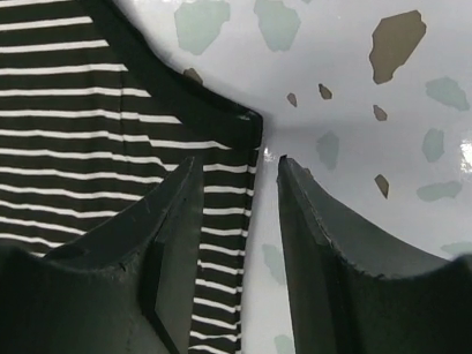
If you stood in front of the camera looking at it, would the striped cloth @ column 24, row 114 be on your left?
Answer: no
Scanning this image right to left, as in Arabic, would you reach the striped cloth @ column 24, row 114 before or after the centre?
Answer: after
